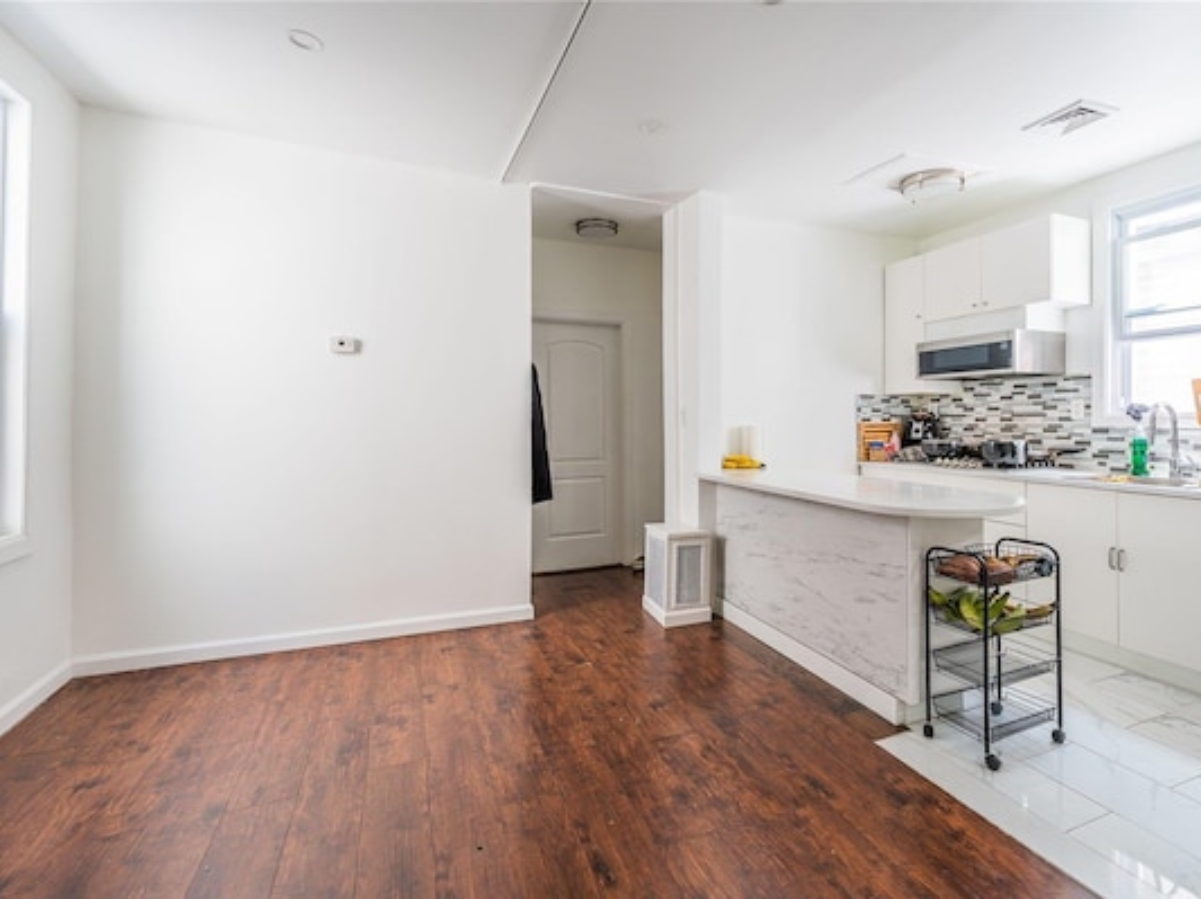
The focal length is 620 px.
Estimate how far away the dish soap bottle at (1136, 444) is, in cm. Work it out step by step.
Opposite edges: (1137, 403), (1139, 477)
True size ≈ 39.8 cm
Size in the image = √((1139 - 1137)² + (477 - 403)²) = 74 px
Distance = focal length · true size / size in the image = 620 · 39.8 / 74 = 333.5 cm
